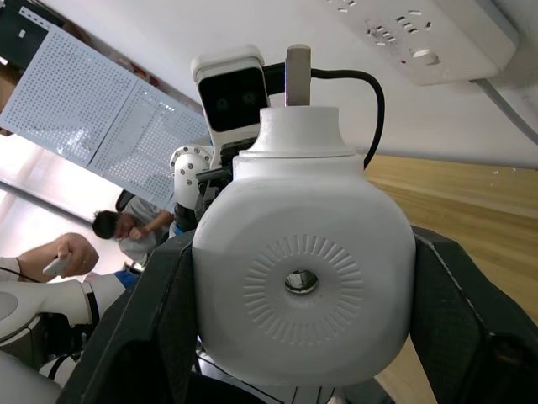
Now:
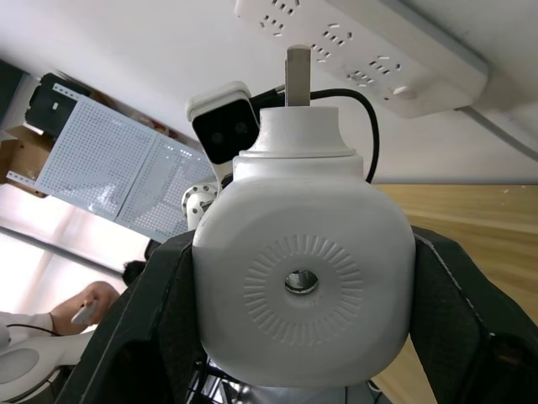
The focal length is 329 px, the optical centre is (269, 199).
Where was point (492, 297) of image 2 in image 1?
on the gripper
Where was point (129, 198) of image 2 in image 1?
[103, 145]
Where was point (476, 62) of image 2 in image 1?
[509, 30]
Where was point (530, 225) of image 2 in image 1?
[515, 207]
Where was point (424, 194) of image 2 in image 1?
[413, 167]
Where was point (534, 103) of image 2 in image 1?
out of view
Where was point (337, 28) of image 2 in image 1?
out of view
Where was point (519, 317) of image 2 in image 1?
on the gripper
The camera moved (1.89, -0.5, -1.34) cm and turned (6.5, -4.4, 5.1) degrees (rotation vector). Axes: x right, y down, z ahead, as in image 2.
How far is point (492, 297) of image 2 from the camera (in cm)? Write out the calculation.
Same point in image 1: it moves with the camera, so can't triangulate
Estimated depth ~ 6.2 cm
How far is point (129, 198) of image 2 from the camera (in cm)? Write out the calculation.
Same point in image 1: (103, 145)
Lens distortion: small
Without the rotation = (103, 145) rotated by (-6.5, 4.4, -5.1) degrees = (133, 197)
Parallax in x = 133 - 129 = 4 px, too small to triangulate
Estimated depth ~ 146.0 cm
